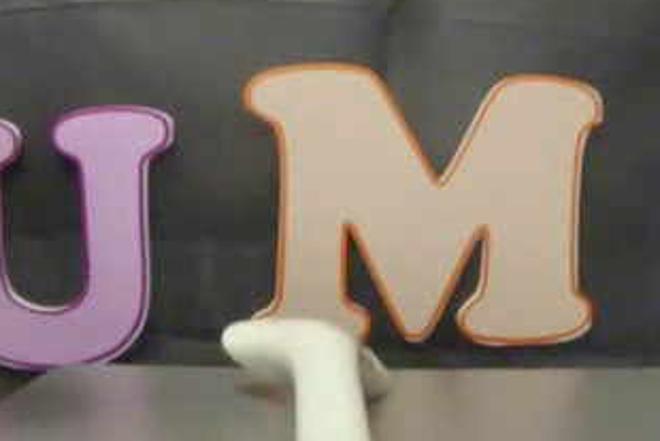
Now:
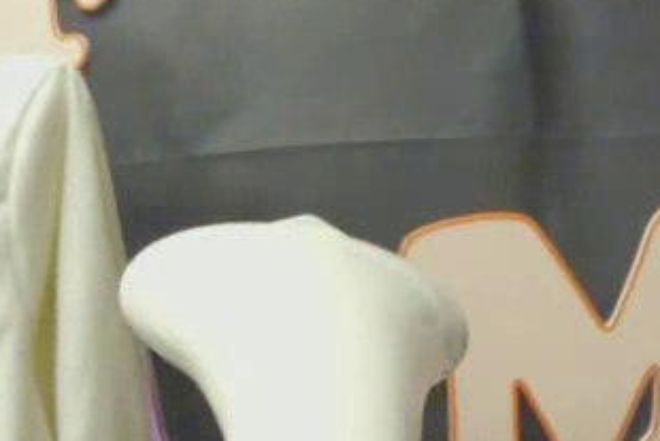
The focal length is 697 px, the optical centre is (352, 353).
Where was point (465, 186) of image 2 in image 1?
[318, 43]
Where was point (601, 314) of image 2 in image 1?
[435, 168]
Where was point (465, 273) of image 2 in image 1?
[305, 114]
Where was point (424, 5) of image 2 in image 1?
out of view
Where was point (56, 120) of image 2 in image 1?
out of view
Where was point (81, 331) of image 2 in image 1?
out of view
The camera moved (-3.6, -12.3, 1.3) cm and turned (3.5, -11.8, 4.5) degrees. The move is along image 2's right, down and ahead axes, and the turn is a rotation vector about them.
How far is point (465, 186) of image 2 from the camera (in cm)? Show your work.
In image 1: (318, 43)
Lens distortion: too large to triangulate
Depth by eye ≈ 60.9 cm
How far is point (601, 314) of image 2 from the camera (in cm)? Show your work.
In image 1: (435, 168)
Lens distortion: too large to triangulate
Depth by eye ≈ 60.9 cm
